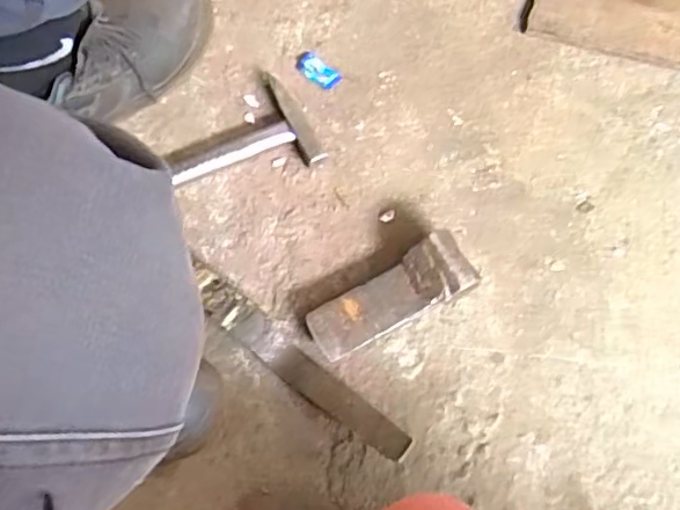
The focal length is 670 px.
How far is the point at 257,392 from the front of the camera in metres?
0.60

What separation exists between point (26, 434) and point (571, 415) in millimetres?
529

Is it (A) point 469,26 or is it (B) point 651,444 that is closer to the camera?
(B) point 651,444

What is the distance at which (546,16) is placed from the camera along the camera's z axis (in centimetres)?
73.6

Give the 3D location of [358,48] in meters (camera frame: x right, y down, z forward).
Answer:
(0.021, -0.229, 0.737)

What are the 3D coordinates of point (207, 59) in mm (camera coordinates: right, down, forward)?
(-147, -217, 738)

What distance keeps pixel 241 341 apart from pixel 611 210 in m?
0.38

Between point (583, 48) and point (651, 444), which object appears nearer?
point (651, 444)

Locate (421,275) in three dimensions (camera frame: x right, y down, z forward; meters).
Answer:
(0.074, 0.019, 0.607)

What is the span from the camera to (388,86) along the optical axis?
2.360 feet

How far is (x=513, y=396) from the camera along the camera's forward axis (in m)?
0.60

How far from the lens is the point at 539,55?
726mm

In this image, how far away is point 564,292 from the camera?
632 millimetres

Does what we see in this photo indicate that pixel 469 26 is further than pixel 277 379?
Yes

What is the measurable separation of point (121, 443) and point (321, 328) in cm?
43.2

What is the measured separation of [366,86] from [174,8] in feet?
0.69

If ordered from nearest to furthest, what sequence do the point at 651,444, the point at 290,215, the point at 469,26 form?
the point at 651,444, the point at 290,215, the point at 469,26

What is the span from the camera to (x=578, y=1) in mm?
729

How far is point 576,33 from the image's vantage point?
2.388 ft

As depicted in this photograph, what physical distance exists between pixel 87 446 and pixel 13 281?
0.148 feet

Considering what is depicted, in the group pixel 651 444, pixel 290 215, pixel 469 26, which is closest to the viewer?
pixel 651 444

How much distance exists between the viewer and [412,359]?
2.000ft

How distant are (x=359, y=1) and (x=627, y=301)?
437mm
